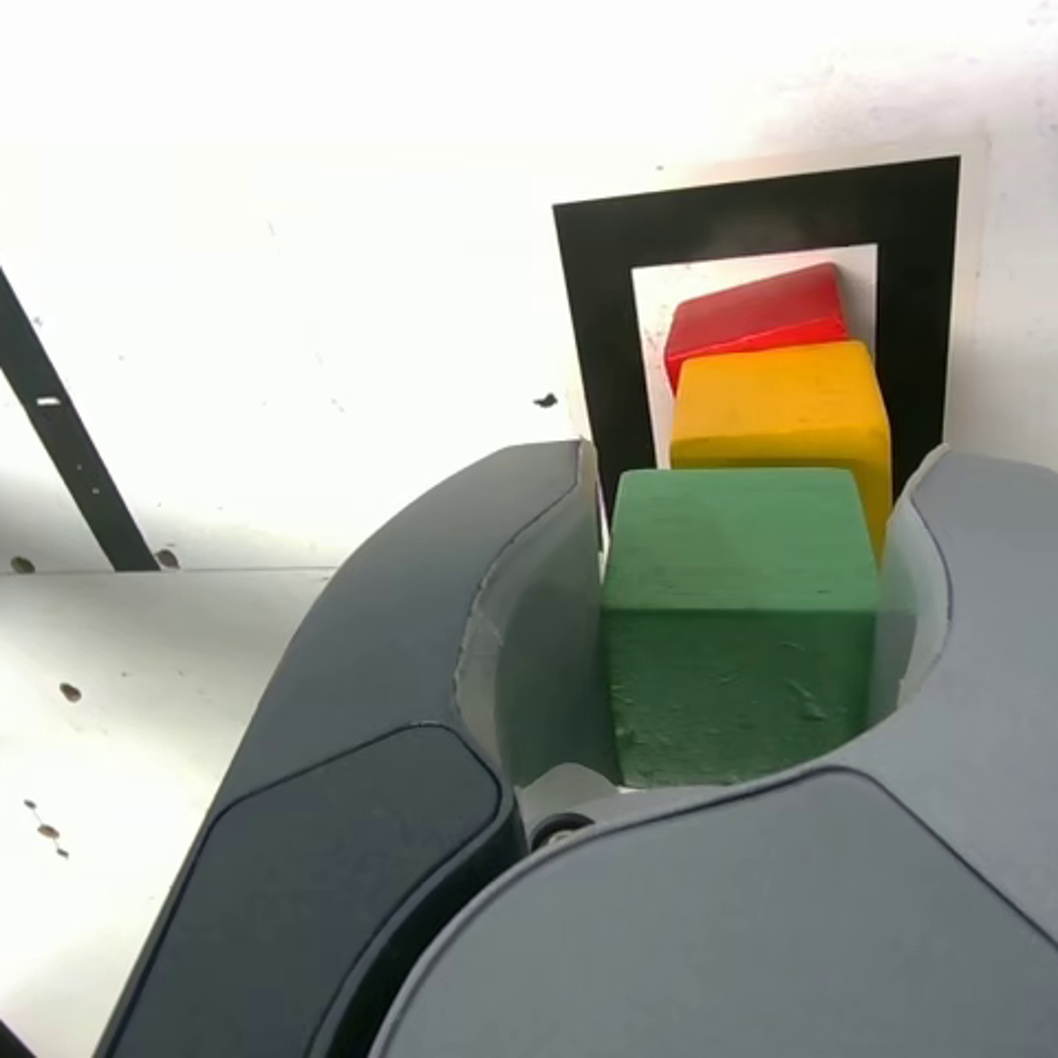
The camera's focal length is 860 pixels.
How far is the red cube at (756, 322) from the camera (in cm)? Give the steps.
True size ≈ 4.1 cm
Edges: (664, 352), (840, 296)
Size in the image = √((840 - 664)² + (352 - 296)²) = 185 px
Distance = focal length × true size / size in the image = 860 × 4.1 / 185 = 19.1 cm
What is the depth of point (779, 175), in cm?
20.5
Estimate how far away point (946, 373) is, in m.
0.224
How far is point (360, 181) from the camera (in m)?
0.223
